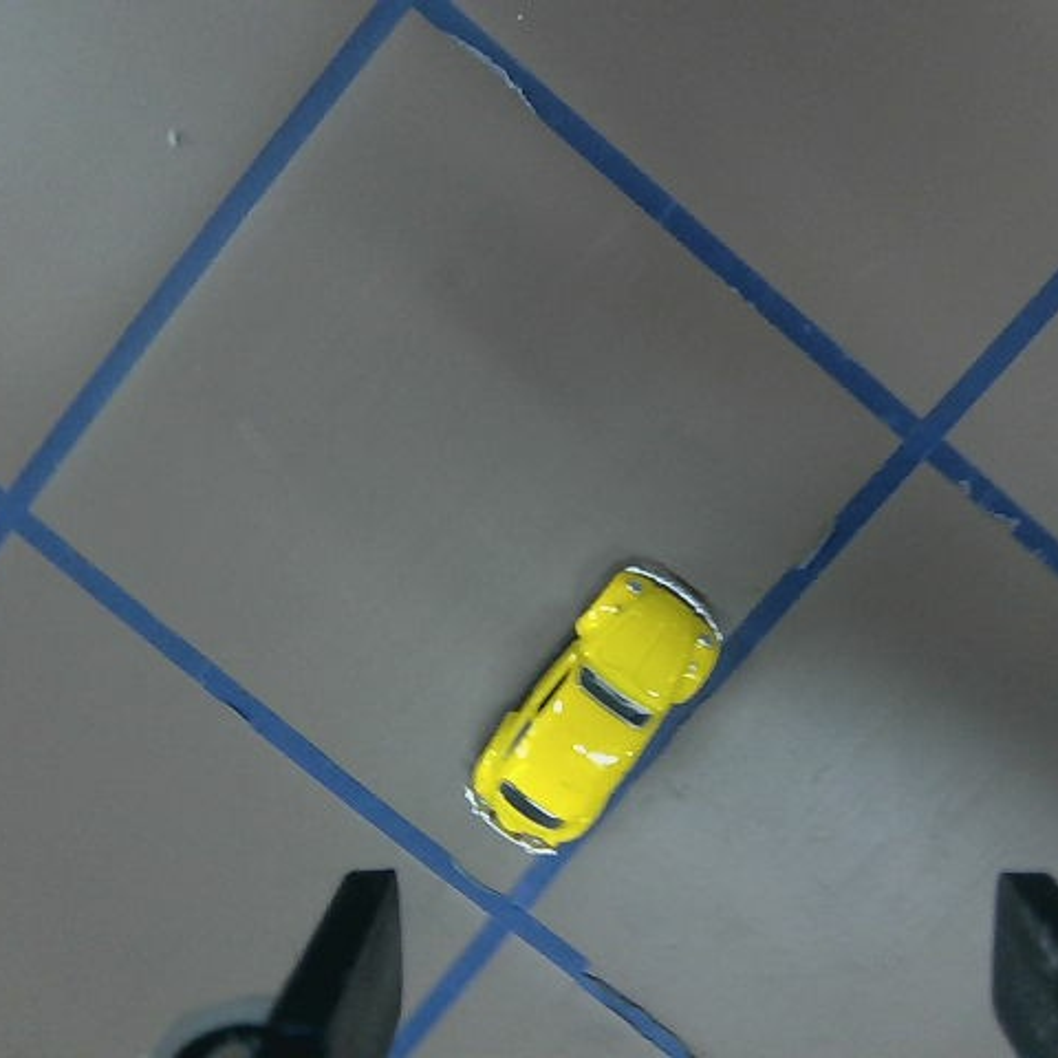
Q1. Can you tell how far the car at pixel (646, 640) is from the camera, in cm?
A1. 35.2

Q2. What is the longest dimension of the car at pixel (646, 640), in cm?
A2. 11.2

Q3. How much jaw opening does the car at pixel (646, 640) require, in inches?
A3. 1.8

